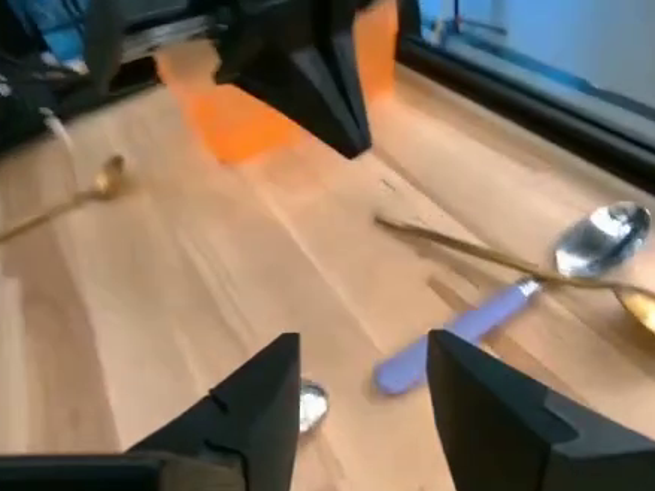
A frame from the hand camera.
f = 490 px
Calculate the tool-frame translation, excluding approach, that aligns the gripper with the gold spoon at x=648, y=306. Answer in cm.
Right 14.0 centimetres / down 3.8 centimetres.
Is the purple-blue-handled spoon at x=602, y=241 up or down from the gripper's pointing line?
Down.
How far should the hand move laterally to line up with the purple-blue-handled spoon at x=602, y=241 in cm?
Right 13.9 centimetres.
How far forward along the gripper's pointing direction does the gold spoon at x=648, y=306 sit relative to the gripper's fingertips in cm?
10.6 centimetres.
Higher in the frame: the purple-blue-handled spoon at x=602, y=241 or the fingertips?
The purple-blue-handled spoon at x=602, y=241.
